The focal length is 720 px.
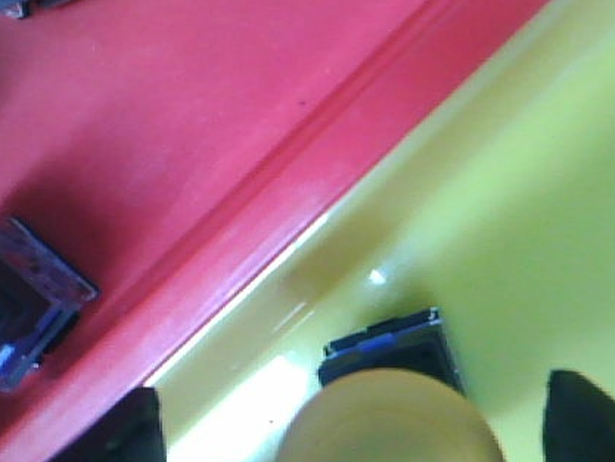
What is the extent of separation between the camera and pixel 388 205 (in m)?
0.177

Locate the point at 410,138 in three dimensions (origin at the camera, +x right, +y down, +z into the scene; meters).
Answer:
(0.023, -0.021, 0.160)

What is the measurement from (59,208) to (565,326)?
13.9 centimetres

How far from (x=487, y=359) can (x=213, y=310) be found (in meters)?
0.073

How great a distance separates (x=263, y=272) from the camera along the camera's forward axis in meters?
0.166

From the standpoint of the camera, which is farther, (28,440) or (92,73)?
(92,73)

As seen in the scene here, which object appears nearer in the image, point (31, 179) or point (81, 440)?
point (81, 440)

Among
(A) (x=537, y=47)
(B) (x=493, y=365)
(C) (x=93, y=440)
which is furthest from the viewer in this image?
(B) (x=493, y=365)

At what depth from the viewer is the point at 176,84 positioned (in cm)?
19.7

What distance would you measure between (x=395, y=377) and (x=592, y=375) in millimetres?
88

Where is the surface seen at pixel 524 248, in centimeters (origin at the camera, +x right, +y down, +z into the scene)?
(5.6, 0.5, 18.5)

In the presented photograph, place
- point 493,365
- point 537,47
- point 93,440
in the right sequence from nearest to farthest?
point 93,440 < point 537,47 < point 493,365

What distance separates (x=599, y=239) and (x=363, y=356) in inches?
2.66

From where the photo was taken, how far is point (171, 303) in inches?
6.63

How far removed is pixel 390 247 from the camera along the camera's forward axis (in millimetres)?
191

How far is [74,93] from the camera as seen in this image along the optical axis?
0.202 m

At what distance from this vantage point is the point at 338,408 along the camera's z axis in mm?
119

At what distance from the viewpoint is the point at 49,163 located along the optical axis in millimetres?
204

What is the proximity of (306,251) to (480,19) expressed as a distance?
0.210 ft

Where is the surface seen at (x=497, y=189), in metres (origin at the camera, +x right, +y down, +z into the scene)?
(0.049, -0.011, 0.186)

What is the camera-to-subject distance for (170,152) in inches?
7.80

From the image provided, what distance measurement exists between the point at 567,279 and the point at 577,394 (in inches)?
3.47

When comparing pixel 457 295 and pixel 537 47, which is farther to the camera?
pixel 457 295
